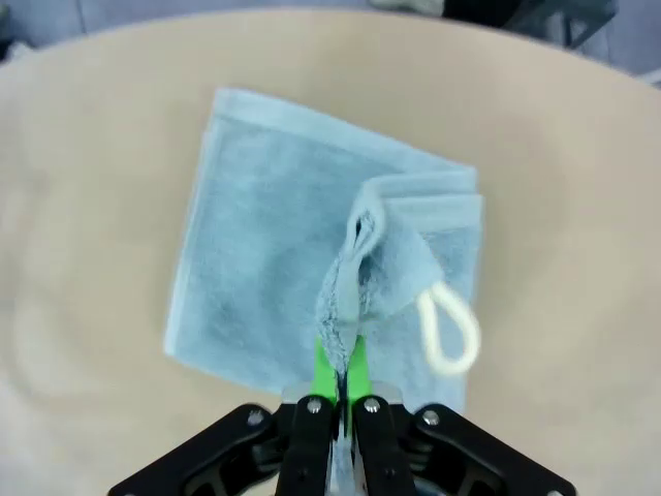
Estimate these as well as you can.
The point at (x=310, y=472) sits 8.0 centimetres from the camera.
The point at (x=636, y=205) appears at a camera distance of 24.5 centimetres.
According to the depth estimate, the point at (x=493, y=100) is 23.0 centimetres from the camera.
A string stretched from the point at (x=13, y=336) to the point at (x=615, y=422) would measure 59.2 centimetres.
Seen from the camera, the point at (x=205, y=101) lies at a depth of 22.3 centimetres.
